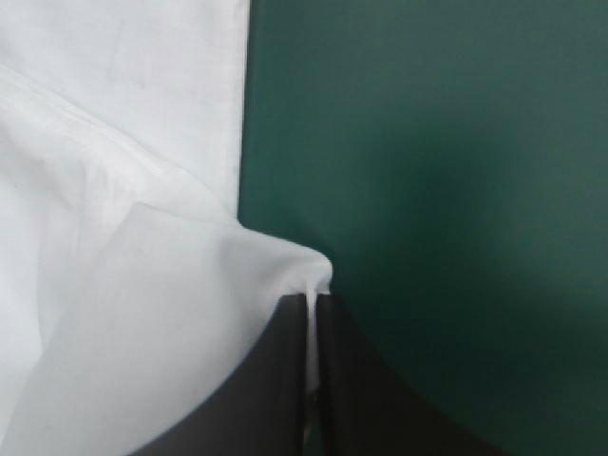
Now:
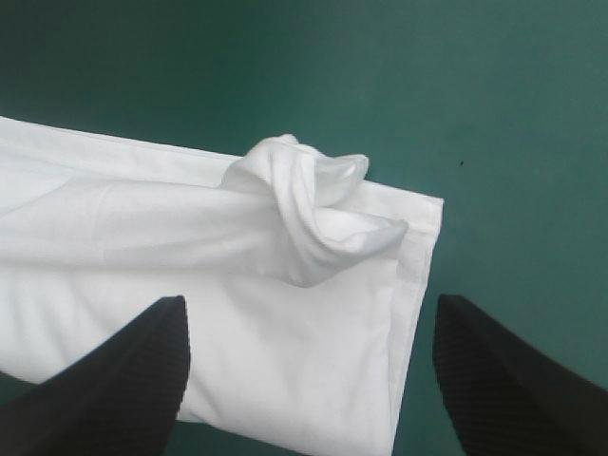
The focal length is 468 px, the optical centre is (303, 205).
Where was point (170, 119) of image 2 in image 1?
out of view
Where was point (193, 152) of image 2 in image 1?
out of view
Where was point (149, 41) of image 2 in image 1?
out of view
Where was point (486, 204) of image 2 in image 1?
out of view
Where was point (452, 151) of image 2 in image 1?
out of view
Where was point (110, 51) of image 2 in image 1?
out of view
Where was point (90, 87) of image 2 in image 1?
out of view
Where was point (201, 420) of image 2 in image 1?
out of view
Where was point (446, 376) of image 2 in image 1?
on the gripper
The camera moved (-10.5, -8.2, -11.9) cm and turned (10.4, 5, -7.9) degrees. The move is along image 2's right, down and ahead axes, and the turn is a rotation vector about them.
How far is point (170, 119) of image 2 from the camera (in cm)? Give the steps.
In image 1: out of view, so can't triangulate
Depth ≈ 29.7 cm
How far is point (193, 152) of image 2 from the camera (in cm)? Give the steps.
In image 1: out of view, so can't triangulate
Depth ≈ 28.9 cm
